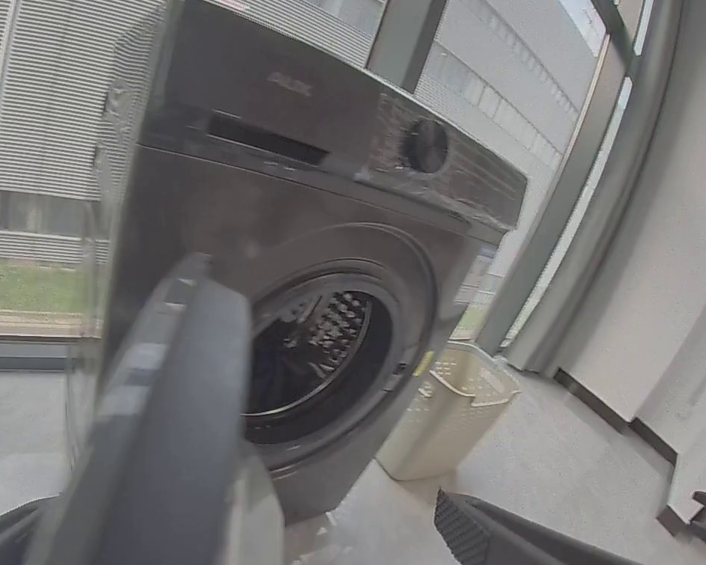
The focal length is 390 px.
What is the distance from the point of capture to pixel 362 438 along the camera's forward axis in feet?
2.319

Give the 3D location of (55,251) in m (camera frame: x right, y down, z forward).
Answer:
(-0.711, -0.088, 0.763)

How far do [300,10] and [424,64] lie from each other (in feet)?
1.350

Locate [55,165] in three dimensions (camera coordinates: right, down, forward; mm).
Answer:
(-644, -281, 684)

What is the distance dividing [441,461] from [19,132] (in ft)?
4.561

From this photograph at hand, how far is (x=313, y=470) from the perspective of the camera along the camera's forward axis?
669 mm

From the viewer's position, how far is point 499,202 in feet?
1.900

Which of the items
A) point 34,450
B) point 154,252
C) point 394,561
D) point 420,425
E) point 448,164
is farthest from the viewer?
point 420,425

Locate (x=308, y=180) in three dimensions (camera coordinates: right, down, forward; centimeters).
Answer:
(-3.9, -9.6, 36.1)

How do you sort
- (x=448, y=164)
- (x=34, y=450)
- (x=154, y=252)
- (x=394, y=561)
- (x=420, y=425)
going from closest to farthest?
(x=154, y=252) → (x=448, y=164) → (x=34, y=450) → (x=394, y=561) → (x=420, y=425)

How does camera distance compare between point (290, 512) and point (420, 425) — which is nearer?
point (290, 512)

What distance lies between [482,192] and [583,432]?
204.4 cm

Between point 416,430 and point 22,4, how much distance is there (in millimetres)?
1358

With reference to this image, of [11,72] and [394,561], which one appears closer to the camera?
[11,72]

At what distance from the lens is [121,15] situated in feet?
2.086

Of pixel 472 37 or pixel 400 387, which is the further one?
pixel 472 37

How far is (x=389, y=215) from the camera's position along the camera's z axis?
45.1 centimetres

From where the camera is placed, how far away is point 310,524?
2.628 feet

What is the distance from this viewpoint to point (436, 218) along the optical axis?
0.502m

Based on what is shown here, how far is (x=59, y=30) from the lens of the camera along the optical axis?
56.9 cm

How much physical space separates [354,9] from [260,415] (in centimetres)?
105.6

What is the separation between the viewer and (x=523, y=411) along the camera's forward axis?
1.869m

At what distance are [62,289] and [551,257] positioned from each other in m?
2.326
